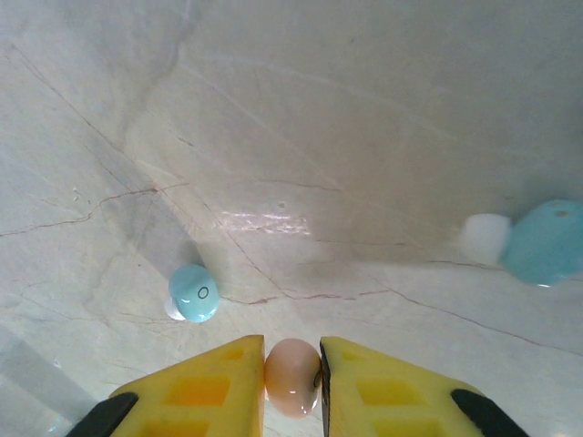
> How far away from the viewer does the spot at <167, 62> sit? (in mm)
The camera is 95 mm from the spot at <167, 62>.
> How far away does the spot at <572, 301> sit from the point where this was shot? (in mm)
About 94 mm from the camera.
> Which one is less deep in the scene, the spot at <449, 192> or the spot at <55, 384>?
The spot at <449, 192> is nearer the lens.
